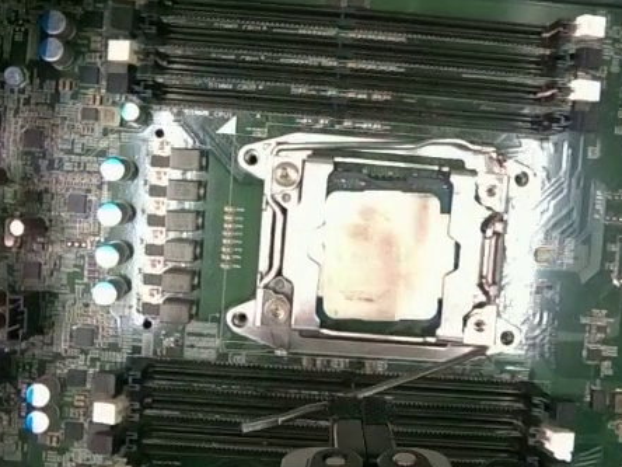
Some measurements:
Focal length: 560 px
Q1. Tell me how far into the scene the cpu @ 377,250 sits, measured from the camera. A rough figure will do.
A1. 19 cm

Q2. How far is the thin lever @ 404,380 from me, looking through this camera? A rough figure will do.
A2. 20 cm

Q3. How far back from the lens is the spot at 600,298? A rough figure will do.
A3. 20 cm

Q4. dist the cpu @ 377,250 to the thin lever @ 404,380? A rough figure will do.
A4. 5 cm

